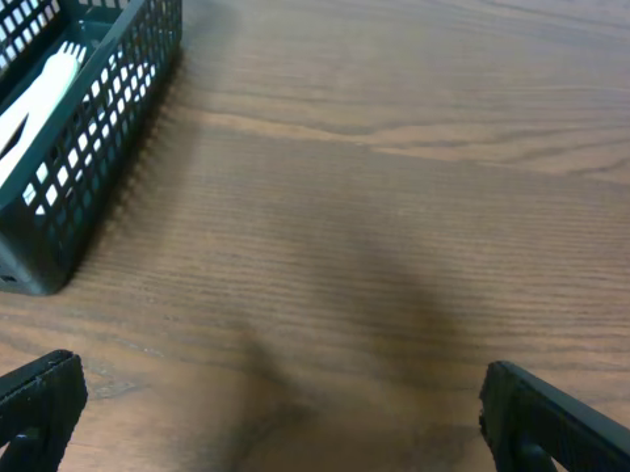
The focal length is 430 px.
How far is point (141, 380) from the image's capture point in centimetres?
19.2

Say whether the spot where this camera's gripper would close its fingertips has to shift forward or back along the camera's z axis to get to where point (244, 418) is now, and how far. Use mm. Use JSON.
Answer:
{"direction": "forward", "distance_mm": 95}

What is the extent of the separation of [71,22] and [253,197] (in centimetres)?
24.4

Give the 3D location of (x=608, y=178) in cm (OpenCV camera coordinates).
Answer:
(20.8, -4.1, 32.0)

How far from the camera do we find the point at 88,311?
20.8 cm

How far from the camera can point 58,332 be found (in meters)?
0.199

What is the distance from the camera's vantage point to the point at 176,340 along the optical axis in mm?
206

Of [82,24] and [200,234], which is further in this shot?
[82,24]

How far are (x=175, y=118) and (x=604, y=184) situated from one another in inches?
12.19

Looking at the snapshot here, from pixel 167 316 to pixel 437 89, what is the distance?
283 mm

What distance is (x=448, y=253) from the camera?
261 millimetres

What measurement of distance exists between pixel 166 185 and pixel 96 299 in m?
0.085

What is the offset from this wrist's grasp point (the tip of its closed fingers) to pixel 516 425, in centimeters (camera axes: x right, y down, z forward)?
(4.8, 0.3, -0.7)

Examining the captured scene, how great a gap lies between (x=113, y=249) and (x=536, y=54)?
16.23 inches

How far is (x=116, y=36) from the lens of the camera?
8.64 inches

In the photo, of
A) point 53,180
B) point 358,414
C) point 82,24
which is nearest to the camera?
point 53,180

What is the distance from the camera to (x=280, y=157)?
0.290 metres

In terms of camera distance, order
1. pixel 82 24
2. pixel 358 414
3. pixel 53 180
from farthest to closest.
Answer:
pixel 82 24, pixel 358 414, pixel 53 180

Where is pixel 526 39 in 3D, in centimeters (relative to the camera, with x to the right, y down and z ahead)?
(20.6, -19.2, 43.1)

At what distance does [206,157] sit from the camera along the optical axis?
0.926ft

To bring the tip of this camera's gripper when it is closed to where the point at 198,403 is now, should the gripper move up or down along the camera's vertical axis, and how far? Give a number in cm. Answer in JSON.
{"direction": "down", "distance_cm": 4.2}

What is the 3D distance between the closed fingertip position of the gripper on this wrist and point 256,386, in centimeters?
11.2

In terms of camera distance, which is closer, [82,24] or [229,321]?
[229,321]

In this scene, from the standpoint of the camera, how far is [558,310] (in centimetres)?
24.7

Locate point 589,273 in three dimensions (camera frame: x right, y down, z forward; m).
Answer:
(0.163, 0.022, 0.266)

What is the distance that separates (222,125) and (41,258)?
16.1 centimetres
